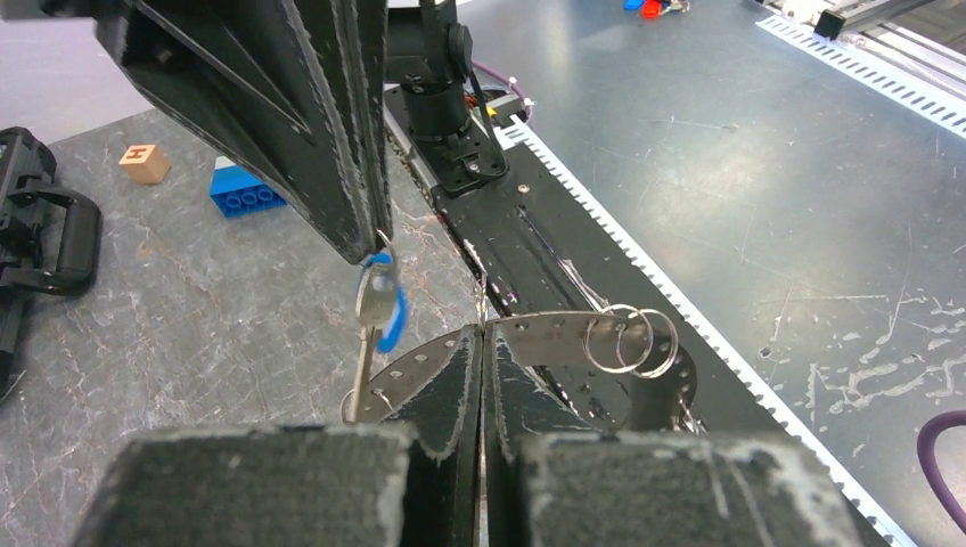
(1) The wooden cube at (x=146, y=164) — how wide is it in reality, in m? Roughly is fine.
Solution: Approximately 0.04 m.
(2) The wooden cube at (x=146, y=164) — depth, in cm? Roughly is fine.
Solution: Looks like 52 cm.
